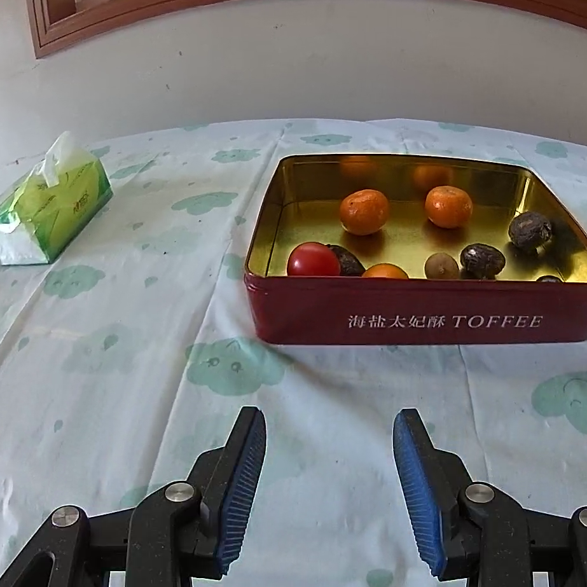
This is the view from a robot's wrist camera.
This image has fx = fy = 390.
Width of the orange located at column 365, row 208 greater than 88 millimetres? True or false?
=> false
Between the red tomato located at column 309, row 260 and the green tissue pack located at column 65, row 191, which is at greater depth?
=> the green tissue pack
